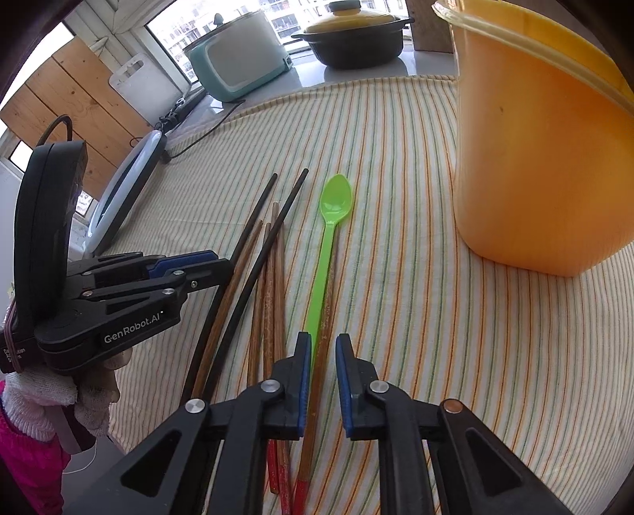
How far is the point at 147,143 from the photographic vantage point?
0.871ft

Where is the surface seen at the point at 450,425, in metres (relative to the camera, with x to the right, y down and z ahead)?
(0.038, 0.043, 0.053)

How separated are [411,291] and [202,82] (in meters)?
0.411

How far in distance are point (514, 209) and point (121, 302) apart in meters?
0.184

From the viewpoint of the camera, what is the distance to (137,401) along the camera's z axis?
0.551 ft

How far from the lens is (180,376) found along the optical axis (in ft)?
0.538

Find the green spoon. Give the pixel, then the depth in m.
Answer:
(329, 245), 0.161 m

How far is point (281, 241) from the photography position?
0.175 metres

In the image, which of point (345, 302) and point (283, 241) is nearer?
point (345, 302)

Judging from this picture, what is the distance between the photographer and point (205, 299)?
18.2cm

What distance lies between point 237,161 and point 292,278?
0.523ft

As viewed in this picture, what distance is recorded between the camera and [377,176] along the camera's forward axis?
172mm

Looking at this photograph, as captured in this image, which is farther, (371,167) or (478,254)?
(371,167)

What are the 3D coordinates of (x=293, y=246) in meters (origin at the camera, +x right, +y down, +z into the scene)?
(-0.018, -0.020, 0.173)

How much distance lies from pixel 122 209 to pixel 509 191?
39.7 centimetres

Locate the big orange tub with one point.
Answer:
(539, 158)

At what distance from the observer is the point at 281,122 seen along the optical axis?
24.0cm

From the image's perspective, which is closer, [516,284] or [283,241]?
[516,284]

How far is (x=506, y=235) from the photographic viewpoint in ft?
0.310
